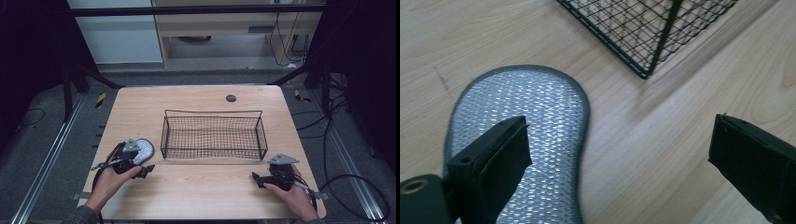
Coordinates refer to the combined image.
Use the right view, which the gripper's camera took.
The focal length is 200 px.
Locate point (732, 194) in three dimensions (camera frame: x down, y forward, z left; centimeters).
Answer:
(5.4, 13.1, -8.7)

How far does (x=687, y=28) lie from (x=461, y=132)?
203 mm

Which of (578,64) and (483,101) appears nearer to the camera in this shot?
(483,101)

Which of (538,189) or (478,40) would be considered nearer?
(538,189)

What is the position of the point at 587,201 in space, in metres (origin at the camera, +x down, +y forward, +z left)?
(0.058, 0.132, 0.007)

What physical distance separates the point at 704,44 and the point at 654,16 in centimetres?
5.3

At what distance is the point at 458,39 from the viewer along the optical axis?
18.6 centimetres

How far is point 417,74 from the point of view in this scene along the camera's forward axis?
17.1 cm

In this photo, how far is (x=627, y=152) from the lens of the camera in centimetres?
14.3

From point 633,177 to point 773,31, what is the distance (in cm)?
18.3

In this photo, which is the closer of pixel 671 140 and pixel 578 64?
pixel 671 140

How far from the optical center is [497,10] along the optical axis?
0.199 metres

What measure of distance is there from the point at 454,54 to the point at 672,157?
20.1 centimetres

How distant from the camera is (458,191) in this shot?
0.191 ft

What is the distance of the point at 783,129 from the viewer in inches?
5.79

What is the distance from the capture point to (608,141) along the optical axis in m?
0.147

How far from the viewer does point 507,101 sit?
14.6cm
